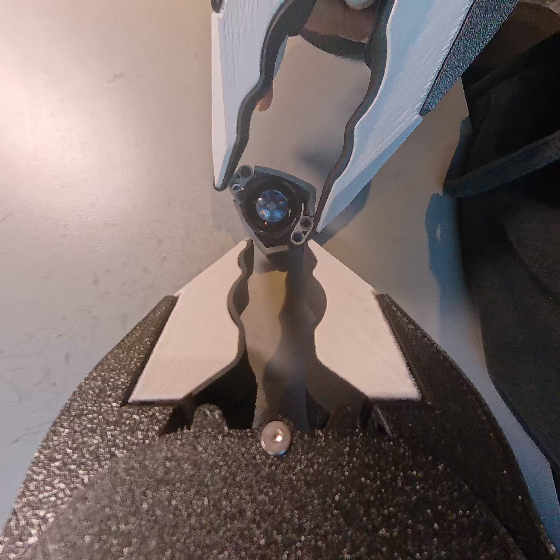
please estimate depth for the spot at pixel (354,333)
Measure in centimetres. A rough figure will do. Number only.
8
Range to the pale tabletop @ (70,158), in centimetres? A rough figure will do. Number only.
17
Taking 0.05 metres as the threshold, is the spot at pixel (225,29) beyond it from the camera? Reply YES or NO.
YES
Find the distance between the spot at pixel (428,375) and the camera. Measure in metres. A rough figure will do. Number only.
0.07
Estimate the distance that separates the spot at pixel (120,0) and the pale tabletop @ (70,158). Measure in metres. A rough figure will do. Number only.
0.13
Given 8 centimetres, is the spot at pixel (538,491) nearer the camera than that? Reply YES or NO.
NO
